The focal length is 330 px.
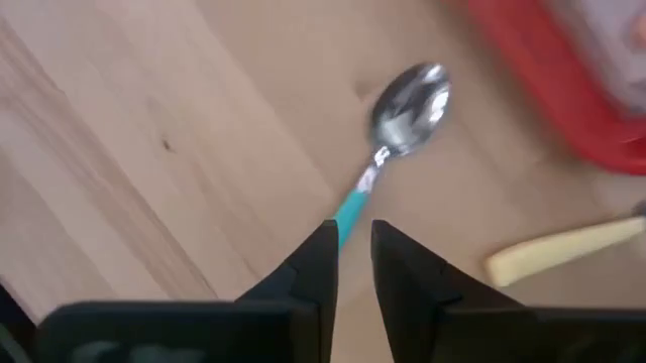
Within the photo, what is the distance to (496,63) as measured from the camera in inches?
7.94

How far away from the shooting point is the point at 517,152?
20.3 centimetres

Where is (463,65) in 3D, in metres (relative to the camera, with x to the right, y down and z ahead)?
(0.087, -0.072, 0.201)

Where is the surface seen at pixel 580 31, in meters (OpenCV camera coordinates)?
(0.159, -0.092, 0.199)

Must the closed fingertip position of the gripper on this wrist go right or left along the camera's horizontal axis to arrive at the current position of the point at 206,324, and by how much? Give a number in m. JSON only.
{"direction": "left", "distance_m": 0.023}

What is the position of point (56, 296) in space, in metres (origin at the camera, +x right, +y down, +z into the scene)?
(-0.154, 0.067, 0.188)

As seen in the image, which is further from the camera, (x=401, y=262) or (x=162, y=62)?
(x=162, y=62)

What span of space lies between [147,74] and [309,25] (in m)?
0.099

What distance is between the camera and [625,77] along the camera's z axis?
19.6 cm

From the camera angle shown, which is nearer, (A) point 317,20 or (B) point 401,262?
(B) point 401,262

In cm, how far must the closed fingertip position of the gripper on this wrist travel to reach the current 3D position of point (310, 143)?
9.7

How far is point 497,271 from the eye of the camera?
0.662ft

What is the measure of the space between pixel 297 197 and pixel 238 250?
1.85 inches

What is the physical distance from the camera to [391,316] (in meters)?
0.080

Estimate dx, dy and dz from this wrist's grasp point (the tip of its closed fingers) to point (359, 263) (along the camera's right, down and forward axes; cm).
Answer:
(1.2, 3.2, 8.9)

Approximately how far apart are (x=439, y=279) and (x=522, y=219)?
173mm

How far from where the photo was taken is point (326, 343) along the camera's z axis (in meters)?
0.074

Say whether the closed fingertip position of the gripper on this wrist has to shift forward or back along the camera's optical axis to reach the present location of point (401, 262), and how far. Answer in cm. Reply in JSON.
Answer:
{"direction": "back", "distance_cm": 3.7}

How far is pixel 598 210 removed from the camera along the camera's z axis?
207mm

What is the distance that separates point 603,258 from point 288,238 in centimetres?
20.0

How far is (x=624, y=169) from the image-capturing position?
18.9cm

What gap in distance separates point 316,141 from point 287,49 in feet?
0.188

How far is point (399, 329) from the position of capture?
0.243ft

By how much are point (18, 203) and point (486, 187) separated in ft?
0.908
